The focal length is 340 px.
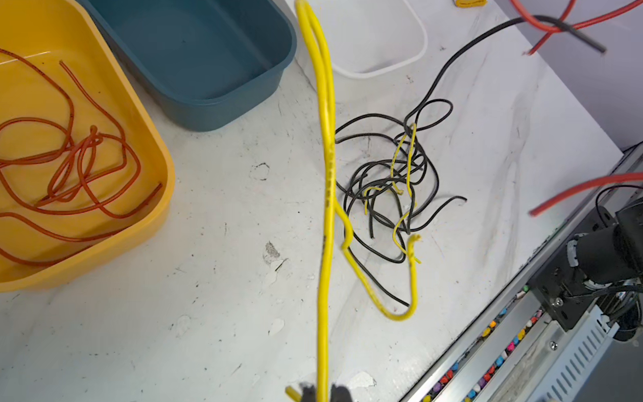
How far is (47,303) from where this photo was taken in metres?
0.289

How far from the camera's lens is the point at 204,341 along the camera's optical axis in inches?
12.11

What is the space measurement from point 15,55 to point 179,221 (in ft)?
0.706

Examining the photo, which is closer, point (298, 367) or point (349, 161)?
point (298, 367)

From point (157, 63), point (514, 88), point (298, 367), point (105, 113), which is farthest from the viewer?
point (514, 88)

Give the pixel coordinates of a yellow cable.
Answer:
[328,150]

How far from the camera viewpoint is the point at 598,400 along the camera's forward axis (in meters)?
0.390

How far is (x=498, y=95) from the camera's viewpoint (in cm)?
54.2

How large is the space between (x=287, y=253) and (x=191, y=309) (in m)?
0.103

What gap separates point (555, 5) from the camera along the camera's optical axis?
0.630 metres

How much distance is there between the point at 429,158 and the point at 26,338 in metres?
0.447

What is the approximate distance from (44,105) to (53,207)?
0.101 m

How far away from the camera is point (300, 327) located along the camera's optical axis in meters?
0.334

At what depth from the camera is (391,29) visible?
1.593 feet

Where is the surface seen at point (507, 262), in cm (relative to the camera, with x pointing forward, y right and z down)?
(42.8, 23.6, 7.4)

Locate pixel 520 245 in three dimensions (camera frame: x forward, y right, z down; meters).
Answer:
(0.444, 0.260, 0.056)

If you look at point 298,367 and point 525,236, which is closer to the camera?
point 298,367

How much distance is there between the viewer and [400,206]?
41.6cm
